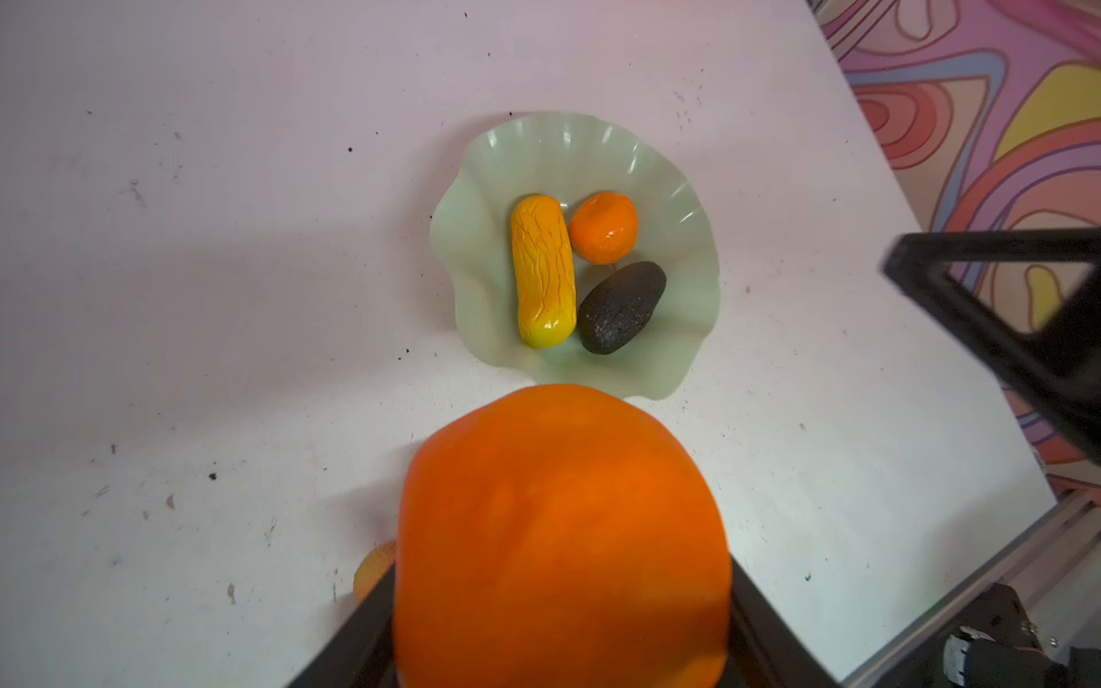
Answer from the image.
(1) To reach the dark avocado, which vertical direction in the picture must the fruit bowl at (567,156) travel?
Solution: down
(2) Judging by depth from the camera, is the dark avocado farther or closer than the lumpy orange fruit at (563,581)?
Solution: farther
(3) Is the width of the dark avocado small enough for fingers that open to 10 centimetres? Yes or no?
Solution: Yes
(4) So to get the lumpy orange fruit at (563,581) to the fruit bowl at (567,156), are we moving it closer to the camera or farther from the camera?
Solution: farther
